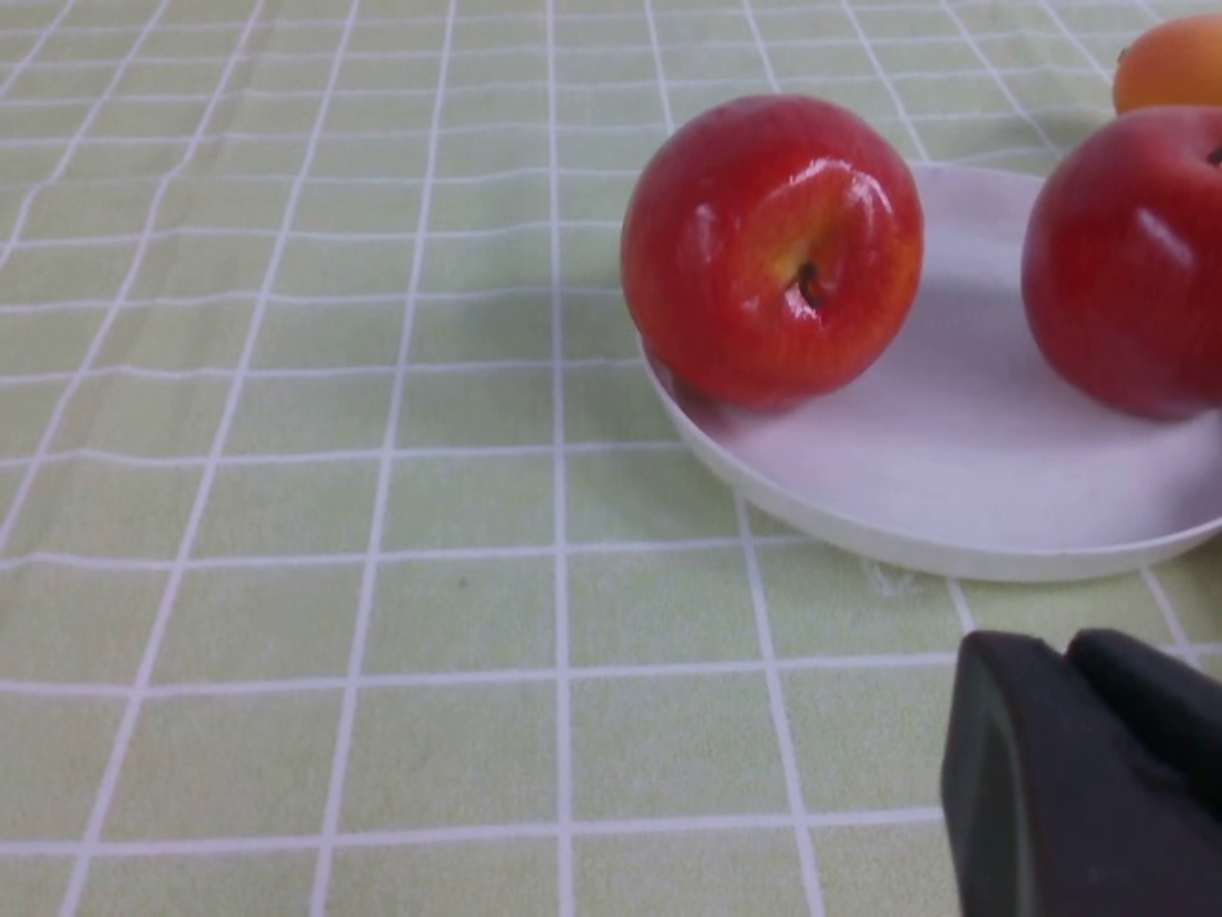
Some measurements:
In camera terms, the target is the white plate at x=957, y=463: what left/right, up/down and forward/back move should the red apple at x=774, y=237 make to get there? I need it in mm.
right 54 mm, down 54 mm and forward 33 mm
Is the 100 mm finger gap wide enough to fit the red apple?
yes
